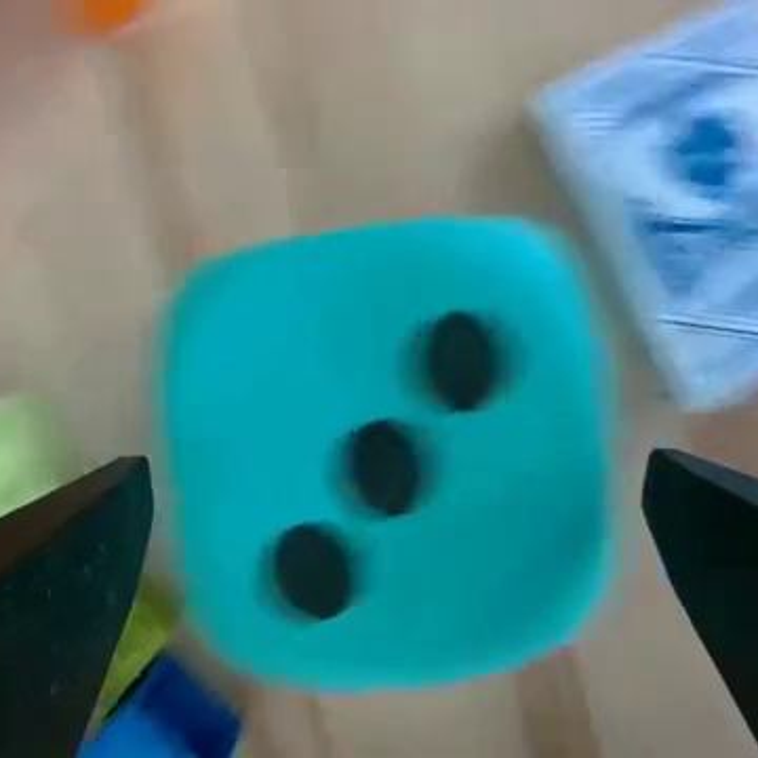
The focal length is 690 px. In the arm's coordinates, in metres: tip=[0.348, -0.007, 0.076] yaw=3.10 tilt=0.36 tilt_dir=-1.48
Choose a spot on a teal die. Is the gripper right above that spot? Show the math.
Teal die: pixel (388, 382)
Where the gripper would land: (414, 485)
Error right in the image ≈ -0.005 m
Error up in the image ≈ 0.017 m
Image right, in the arm's axes = (cos(yaw), sin(yaw)) = (cos(3.10), sin(3.10)) = (-0.999, 0.042)
Image up, in the arm's axes = (-sin(yaw), cos(yaw)) = (-0.042, -0.999)
Move = error right × image right + error up × image up = -0.005 × (-0.999, 0.042) + 0.017 × (-0.042, -0.999) = (0.004, -0.017) m
Target = tip + move = (0.348, -0.007) + (0.004, -0.017) = (0.352, -0.024) m
Distance to move = √(0.004² + (-0.017)²) = 0.017 m
Lined up (within 0.02 m)? 0.017 < 0.02, so yes
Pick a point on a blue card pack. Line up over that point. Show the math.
Blue card pack: pixel (712, 175)
Where the gripper would land: (414, 485)
Error right in the image ≈ 0.079 m
Error up in the image ≈ 0.070 m
Image right, in the arm's axes = (cos(yaw), sin(yaw)) = (cos(3.10), sin(3.10)) = (-0.999, 0.042)
Image up, in the arm's axes = (-sin(yaw), cos(yaw)) = (-0.042, -0.999)
Move = error right × image right + error up × image up = 0.079 × (-0.999, 0.042) + 0.070 × (-0.042, -0.999) = (-0.082, -0.067) m
Target = tip + move = (0.348, -0.007) + (-0.082, -0.067) = (0.266, -0.074) m
Distance to move = √((-0.082)² + (-0.067)²) = 0.106 m
Lined up before moving (within 0.02 m)? 0.106 ≥ 0.02, so no
